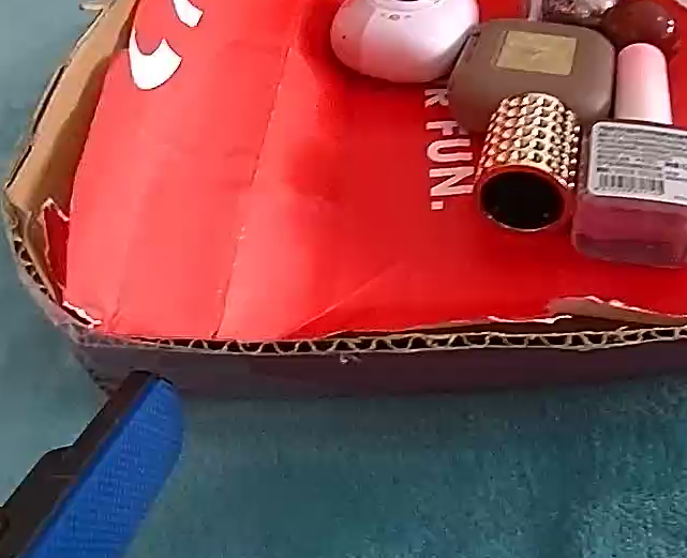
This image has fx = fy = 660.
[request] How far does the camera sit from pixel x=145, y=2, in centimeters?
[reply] 15.6
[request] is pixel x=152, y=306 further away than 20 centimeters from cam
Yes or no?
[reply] no
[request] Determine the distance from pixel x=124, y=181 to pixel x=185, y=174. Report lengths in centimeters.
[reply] 2.0
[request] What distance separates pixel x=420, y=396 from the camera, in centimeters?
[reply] 14.5
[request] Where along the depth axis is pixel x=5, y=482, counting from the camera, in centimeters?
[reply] 14.0
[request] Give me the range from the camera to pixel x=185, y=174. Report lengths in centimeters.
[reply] 16.2
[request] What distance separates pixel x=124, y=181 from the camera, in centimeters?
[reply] 14.6
